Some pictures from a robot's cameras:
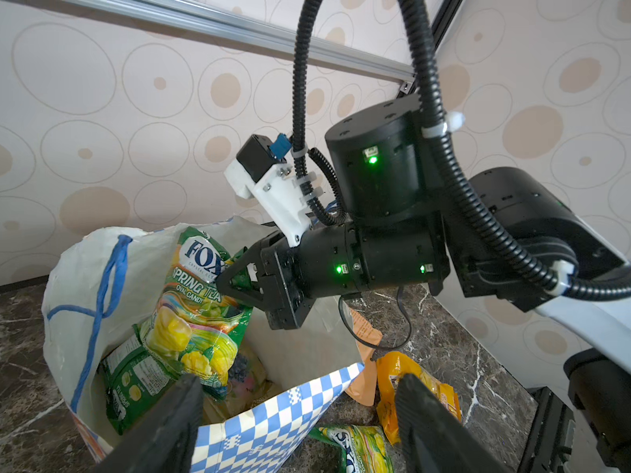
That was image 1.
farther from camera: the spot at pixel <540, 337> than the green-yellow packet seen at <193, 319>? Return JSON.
{"value": true}
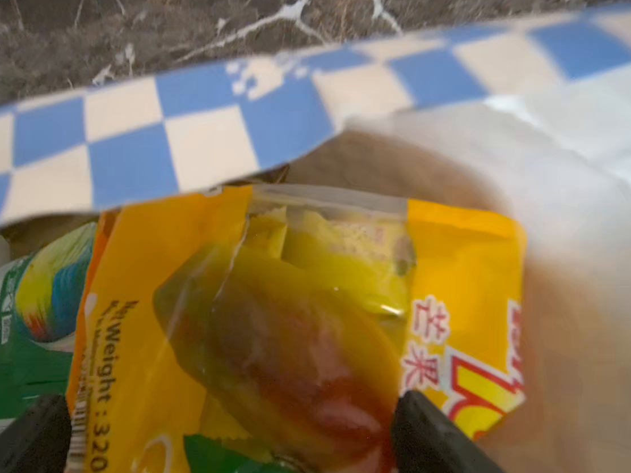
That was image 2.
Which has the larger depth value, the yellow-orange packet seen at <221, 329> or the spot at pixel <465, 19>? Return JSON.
{"value": "spot at pixel <465, 19>"}
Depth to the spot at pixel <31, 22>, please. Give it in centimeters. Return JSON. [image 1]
{"value_cm": 28.3}
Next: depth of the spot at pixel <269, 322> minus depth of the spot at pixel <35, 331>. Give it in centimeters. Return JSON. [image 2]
{"value_cm": -4.6}
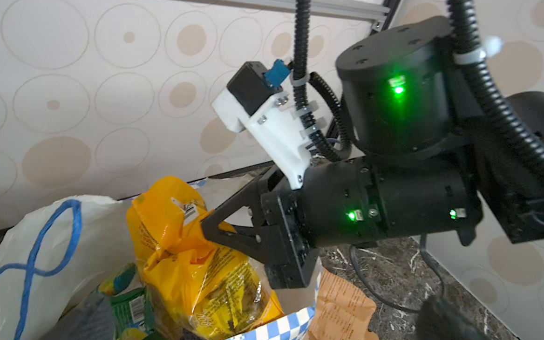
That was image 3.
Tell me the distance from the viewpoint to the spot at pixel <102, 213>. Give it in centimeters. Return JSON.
{"value_cm": 37.8}
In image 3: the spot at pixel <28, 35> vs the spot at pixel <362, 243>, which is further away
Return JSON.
{"value": "spot at pixel <28, 35>"}
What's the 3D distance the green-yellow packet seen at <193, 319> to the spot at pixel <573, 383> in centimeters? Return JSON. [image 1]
{"value_cm": 41.6}
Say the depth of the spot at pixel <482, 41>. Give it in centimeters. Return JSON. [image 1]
{"value_cm": 66.2}
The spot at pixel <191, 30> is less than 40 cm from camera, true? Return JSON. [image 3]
{"value": false}
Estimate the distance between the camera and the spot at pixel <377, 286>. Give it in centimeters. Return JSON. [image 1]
{"value_cm": 20.7}
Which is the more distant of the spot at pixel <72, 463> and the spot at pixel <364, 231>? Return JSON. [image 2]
{"value": "spot at pixel <364, 231>"}
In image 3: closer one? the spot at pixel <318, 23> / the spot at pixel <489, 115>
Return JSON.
{"value": "spot at pixel <489, 115>"}
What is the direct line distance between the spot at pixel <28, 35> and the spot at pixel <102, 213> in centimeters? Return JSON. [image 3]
{"value_cm": 26.4}
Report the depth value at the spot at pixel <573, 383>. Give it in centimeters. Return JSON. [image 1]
{"value_cm": 31.2}
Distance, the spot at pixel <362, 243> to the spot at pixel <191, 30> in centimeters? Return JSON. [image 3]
{"value_cm": 47.7}
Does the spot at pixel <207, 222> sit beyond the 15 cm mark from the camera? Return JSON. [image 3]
{"value": true}
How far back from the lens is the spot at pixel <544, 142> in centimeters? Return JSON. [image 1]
{"value_cm": 62.3}
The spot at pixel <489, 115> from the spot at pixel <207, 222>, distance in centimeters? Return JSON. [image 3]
{"value_cm": 21.6}
